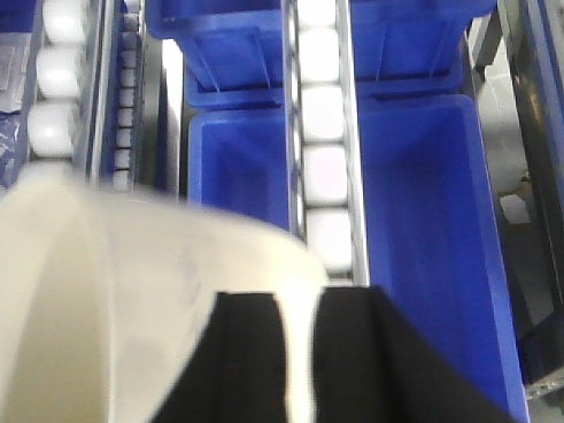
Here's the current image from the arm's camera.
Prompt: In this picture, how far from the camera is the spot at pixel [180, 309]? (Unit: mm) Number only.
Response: 144

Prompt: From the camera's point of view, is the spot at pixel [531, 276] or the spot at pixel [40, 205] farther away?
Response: spot at pixel [531, 276]

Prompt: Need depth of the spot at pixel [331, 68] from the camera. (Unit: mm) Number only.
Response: 308

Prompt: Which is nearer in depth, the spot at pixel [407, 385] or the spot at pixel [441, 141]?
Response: spot at pixel [407, 385]

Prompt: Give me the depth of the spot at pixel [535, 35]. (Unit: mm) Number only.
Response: 327

